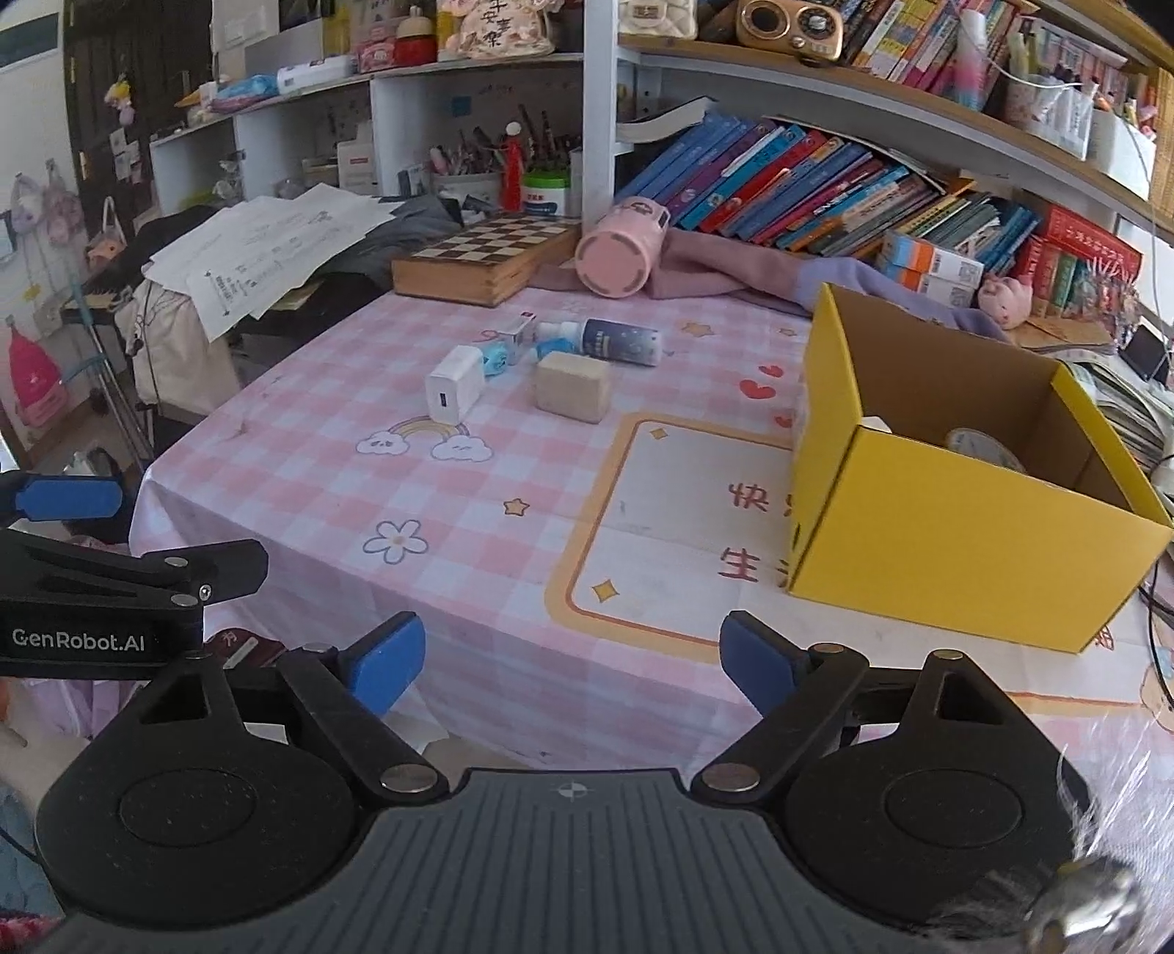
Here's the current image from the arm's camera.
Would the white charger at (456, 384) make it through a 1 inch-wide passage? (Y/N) N.
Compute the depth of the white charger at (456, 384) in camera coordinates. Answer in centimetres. 39.3 centimetres.
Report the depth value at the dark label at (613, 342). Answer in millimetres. 482 millimetres.
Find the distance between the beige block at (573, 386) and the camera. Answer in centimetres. 40.8 centimetres.
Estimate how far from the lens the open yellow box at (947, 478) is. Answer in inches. 8.4 inches.
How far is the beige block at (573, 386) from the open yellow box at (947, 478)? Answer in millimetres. 272 millimetres.
